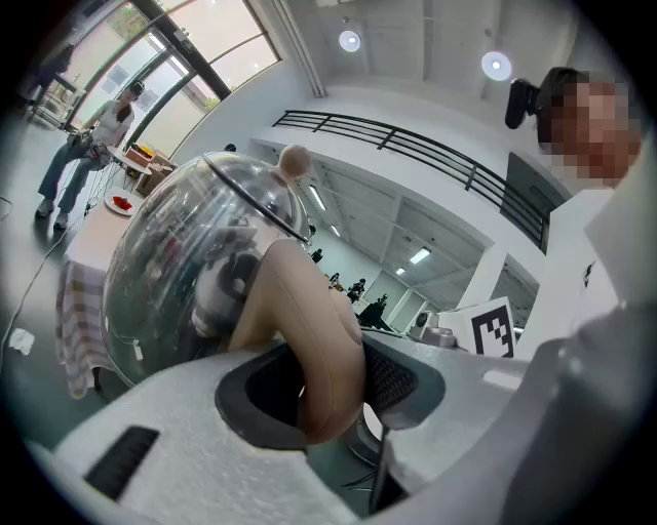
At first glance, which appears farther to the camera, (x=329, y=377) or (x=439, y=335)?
(x=439, y=335)

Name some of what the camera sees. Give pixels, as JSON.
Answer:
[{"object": "kettle", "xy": [195, 267]}]

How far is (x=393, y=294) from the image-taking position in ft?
16.164

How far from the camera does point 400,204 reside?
249.0cm

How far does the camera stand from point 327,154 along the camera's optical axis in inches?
94.15

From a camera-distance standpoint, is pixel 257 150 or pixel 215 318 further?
pixel 257 150

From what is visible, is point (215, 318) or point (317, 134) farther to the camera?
point (317, 134)

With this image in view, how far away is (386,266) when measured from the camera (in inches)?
199.54

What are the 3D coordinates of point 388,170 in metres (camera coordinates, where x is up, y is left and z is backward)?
(1.307, -0.869, -2.013)

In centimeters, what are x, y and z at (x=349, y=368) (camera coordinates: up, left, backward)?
(-6.2, -1.1, -7.7)

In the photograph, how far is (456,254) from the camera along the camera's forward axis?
8.546ft

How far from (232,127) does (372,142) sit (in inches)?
127.62

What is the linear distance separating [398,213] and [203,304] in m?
3.237

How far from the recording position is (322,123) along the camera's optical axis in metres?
2.883

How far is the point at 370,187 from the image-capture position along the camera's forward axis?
2841mm

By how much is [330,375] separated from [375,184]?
3.092 m

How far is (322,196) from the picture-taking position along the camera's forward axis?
4.473 metres

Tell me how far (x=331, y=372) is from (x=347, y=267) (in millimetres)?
5302
